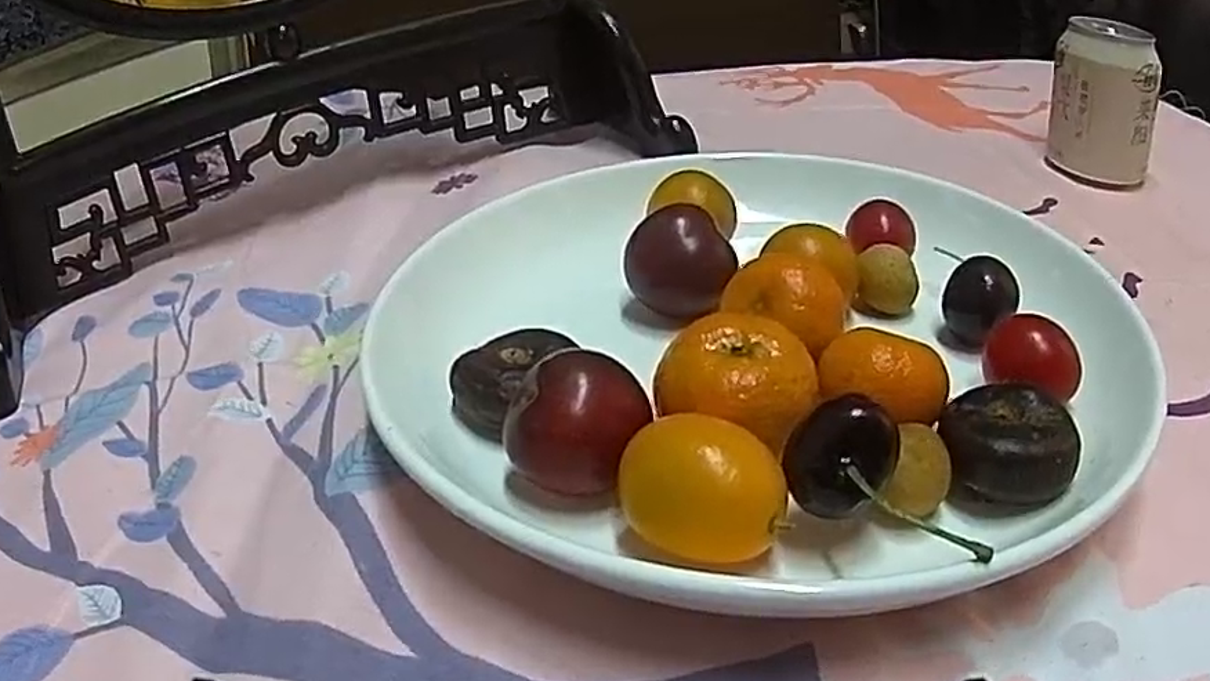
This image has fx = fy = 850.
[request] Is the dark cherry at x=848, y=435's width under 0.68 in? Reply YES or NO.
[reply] NO
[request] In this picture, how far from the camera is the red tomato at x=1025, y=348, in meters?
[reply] Estimated at 0.232 m.
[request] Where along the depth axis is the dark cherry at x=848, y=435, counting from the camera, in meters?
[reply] Maybe 0.189 m.
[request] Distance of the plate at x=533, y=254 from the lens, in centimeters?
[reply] I'd estimate 32.8 cm.
